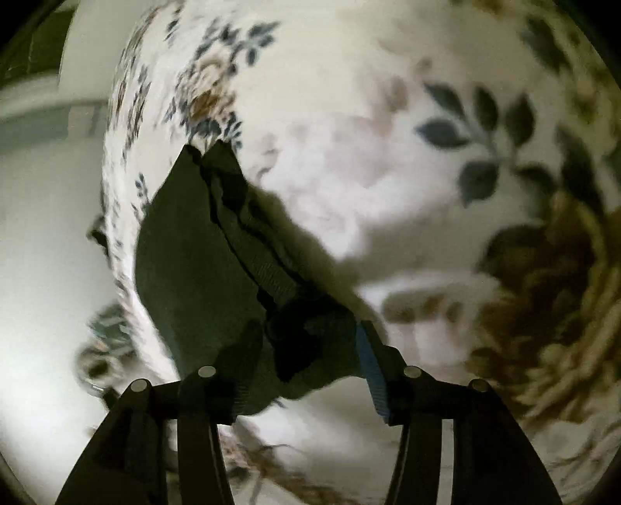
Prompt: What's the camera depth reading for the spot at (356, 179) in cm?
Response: 14.1 cm

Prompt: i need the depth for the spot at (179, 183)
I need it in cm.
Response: 21.9 cm

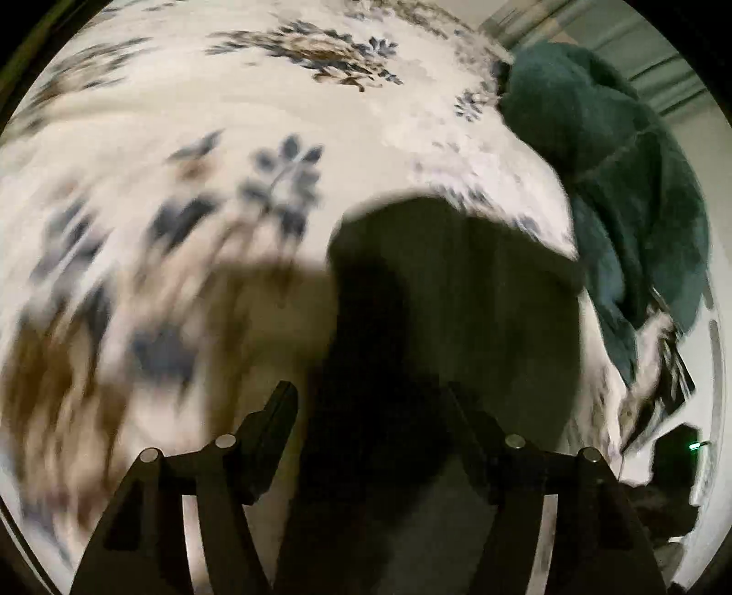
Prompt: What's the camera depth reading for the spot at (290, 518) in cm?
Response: 12.9 cm

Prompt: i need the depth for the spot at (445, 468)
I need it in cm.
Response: 16.7 cm

